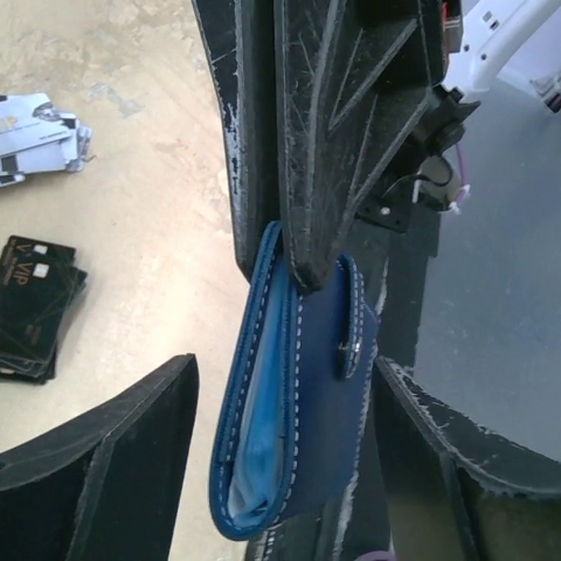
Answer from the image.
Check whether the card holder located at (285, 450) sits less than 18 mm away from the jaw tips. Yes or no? no
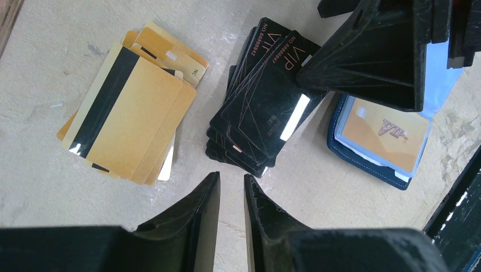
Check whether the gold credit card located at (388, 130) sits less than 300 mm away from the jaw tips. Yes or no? yes
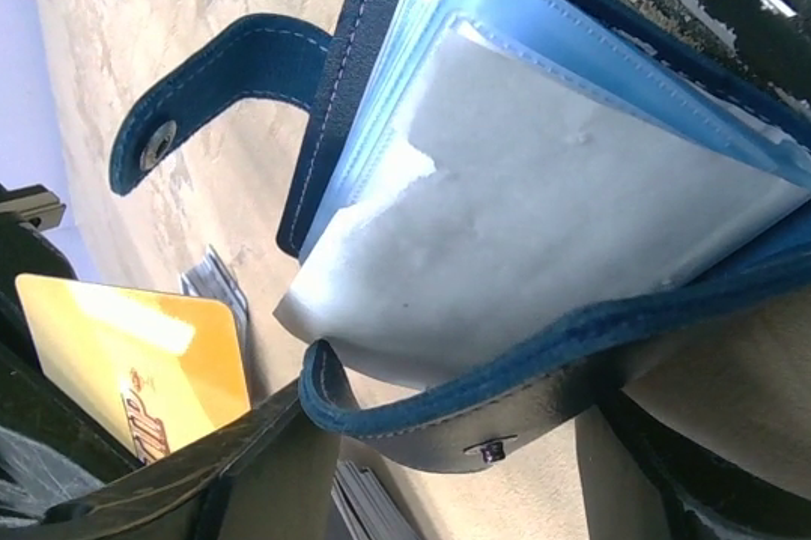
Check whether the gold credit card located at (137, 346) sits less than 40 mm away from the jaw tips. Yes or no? no
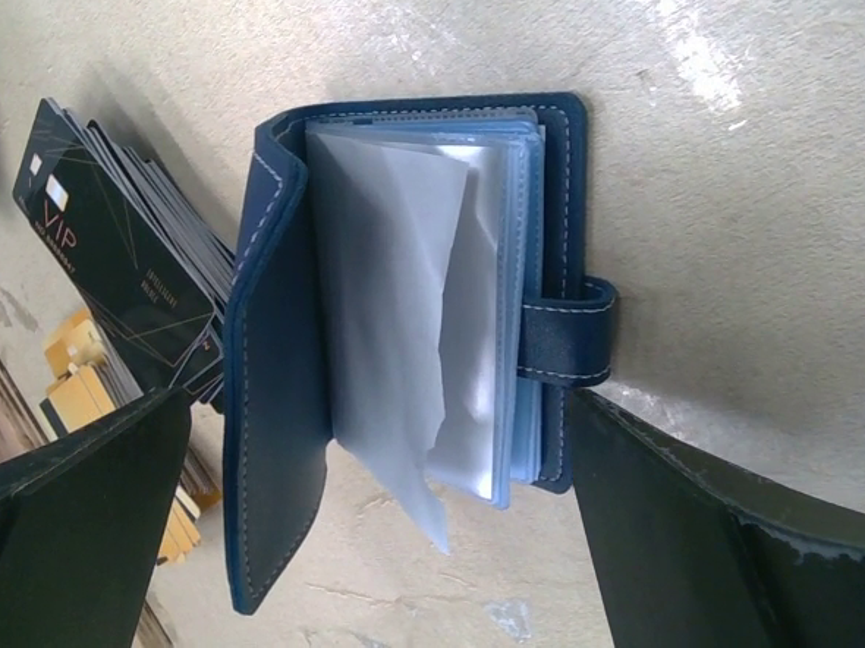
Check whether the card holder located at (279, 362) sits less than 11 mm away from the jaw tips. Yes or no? no
